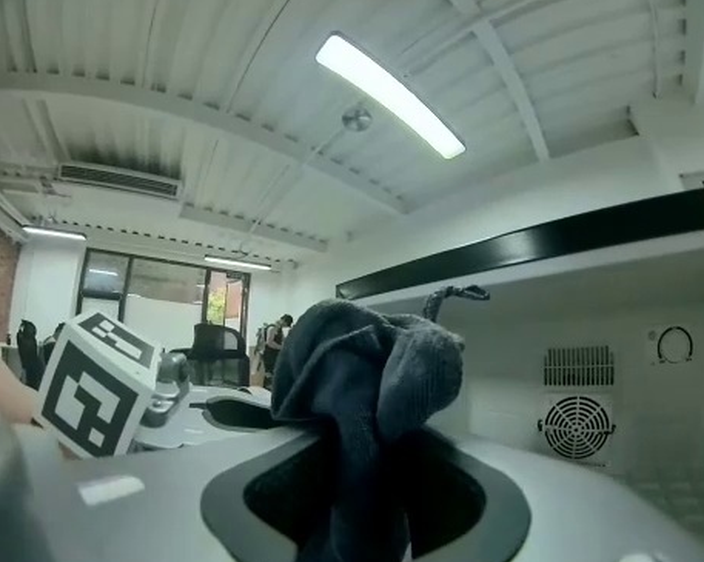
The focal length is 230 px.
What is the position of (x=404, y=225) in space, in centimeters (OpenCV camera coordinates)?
(66.7, -72.5, 293.8)

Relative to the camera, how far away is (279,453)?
6.0 cm

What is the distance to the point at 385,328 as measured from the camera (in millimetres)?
92

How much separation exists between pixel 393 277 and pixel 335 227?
362.8 cm

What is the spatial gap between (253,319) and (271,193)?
7.899 feet

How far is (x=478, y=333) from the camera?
30.7cm

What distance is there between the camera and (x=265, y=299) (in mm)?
4362

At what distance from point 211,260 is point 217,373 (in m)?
3.68

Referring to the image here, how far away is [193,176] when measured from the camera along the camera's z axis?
2.38m

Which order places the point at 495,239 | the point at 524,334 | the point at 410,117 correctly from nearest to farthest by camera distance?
the point at 495,239, the point at 524,334, the point at 410,117

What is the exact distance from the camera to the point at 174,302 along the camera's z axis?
3687 mm

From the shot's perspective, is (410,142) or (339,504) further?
(410,142)

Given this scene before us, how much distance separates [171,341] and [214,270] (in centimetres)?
148.9

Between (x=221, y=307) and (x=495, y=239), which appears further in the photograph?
(x=221, y=307)

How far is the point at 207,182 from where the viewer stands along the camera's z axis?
8.254 feet

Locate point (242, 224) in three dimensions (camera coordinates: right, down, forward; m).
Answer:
(-1.685, -0.898, 3.438)

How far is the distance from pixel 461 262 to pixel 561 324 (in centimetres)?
21.2

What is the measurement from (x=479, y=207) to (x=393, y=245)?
1.18 metres

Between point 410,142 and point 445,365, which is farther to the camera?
point 410,142

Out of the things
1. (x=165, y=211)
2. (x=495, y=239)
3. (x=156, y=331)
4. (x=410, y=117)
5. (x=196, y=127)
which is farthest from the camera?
(x=156, y=331)

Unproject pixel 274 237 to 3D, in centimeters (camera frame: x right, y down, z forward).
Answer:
(-126.4, -71.9, 376.0)

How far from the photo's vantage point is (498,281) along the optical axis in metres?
0.12

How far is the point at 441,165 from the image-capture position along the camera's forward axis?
2.23 meters
